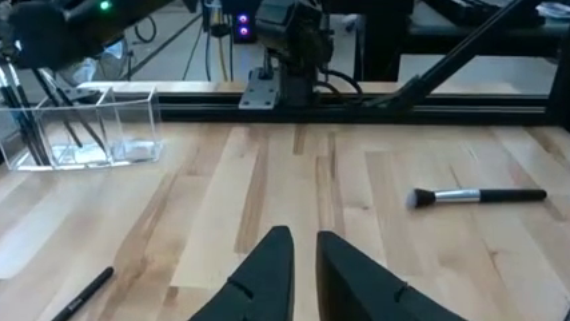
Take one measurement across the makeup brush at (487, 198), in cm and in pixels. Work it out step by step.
Real size ≈ 13.8 cm
Edge pixels: (407, 198), (545, 198)
Size in the image = 545 − 407 = 138 px
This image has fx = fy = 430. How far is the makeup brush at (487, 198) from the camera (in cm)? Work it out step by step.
Depth = focal length × real size / size in the image = 430 × 13.8 / 138 = 43.0 cm
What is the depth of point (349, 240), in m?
0.383
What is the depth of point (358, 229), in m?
0.396
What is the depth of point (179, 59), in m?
3.406
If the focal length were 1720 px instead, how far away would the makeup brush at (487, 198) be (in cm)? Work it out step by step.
Depth = focal length × real size / size in the image = 1720 × 13.8 / 138 = 172.0 cm
